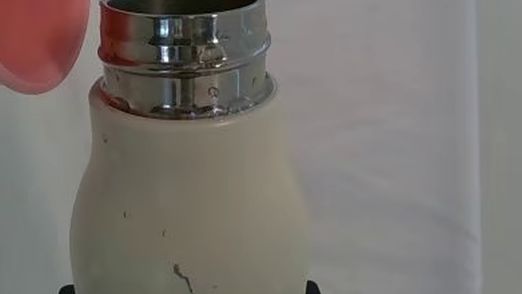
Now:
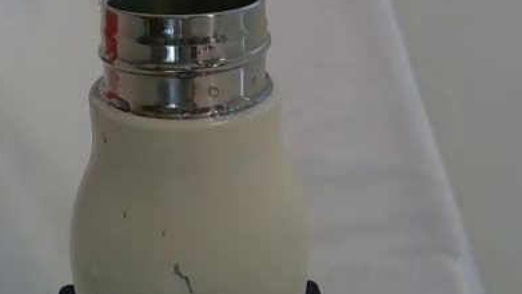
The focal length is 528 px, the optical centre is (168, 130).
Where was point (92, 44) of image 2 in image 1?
out of view
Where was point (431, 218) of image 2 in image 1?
[454, 270]
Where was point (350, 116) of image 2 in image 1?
[400, 146]
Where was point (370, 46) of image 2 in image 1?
[442, 79]
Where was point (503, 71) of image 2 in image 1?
out of view
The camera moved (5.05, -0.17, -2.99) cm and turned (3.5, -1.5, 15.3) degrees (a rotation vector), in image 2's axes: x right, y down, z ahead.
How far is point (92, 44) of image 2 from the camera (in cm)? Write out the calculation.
Match in image 1: out of view, so can't triangulate
Depth ~ 56.0 cm
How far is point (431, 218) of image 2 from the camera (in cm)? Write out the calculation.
Match in image 1: (454, 270)
Lens distortion: small
With the camera's turn undone = (454, 270) rotated by (-3.5, 1.5, -15.3) degrees = (508, 222)
Parallax in x = 508 - 431 = 77 px
Pixels from centre = 508 - 168 = 340 px
Depth = (focal length * move right - pixels from centre * move ahead) / parallax = (528 * 5.05 - 340 * (-2.99)) / 77 = (2666.4 - (-1016.6)) / 77 = 3683 / 77 = 47.8 cm
